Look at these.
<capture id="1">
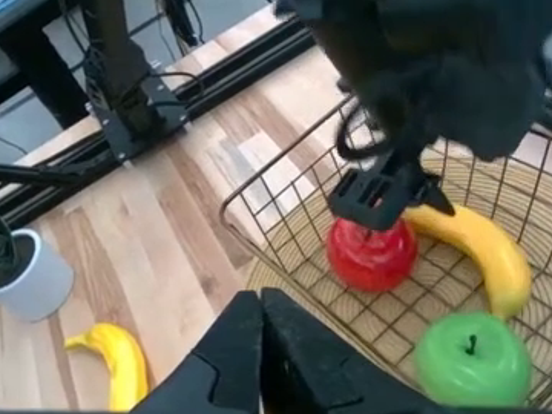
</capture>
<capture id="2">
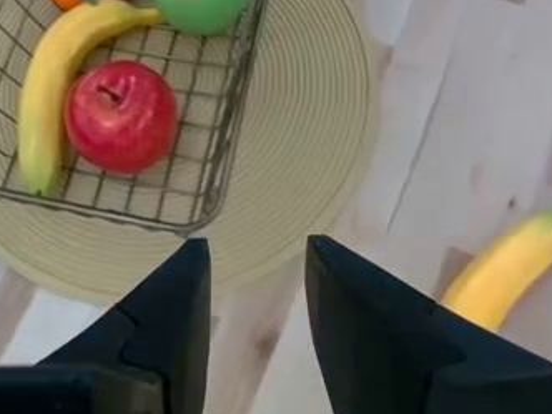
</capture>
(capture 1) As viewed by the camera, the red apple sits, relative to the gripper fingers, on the right.
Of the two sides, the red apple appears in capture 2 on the left.
